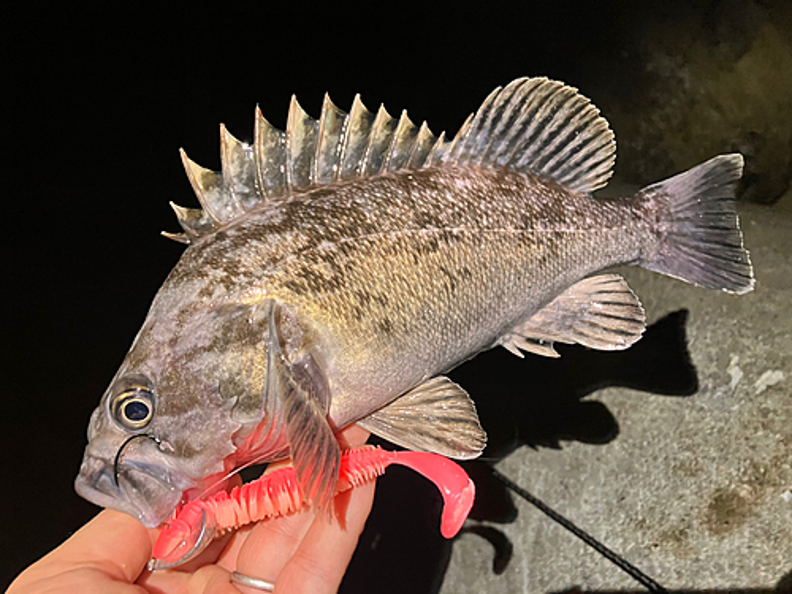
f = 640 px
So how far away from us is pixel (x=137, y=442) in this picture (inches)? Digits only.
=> 7.6
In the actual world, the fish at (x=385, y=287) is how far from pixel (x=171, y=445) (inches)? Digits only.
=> 3.3
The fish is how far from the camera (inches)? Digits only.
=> 8.5
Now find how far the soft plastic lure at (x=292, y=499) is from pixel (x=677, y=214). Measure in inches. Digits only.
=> 7.3
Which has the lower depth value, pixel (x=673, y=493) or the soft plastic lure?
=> soft plastic lure
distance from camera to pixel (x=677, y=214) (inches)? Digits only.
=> 10.1
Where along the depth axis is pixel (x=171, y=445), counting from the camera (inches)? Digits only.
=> 7.6
